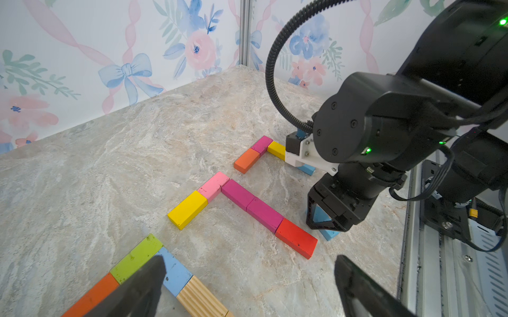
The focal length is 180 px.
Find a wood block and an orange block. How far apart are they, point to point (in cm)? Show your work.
Wood block: at (290, 232), depth ≈ 28.3 cm
Orange block: at (249, 157), depth ≈ 39.1 cm
Offset across the image ≈ 13.1 cm
Depth offset = 39.1 - 28.3 = 10.8 cm
Distance = √(offset across the image² + depth offset²) = √(13.1² + 10.8²) = 17.0 cm
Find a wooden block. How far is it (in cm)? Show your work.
Position in the image: (187, 209)
Edge pixels: (181, 202), (195, 216)
Span in pixels = √((195 - 181)² + (216 - 202)²) = 20 px
Actual span ≈ 3.3 cm
Depth = focal length · actual span / span in pixels = 180 · 3.3 / 20 = 29.7 cm
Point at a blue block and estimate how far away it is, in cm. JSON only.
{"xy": [178, 275], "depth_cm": 23.3}
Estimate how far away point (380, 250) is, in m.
0.290
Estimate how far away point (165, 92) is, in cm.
57.8
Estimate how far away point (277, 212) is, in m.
0.305
